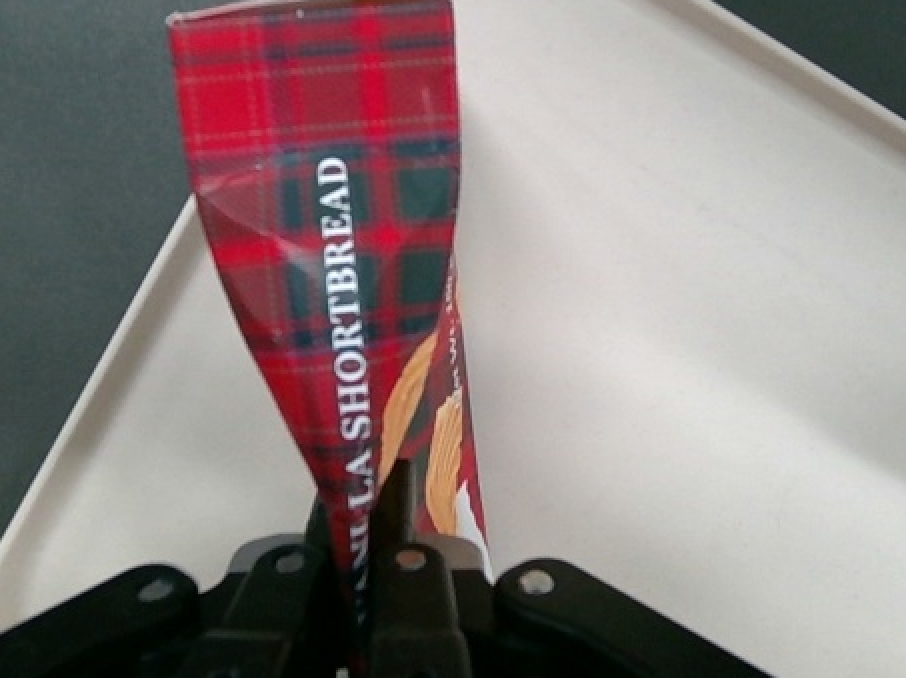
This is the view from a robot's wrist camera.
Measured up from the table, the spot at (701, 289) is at 0 millimetres.
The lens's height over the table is 224 millimetres.
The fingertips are 63 millimetres off the table.
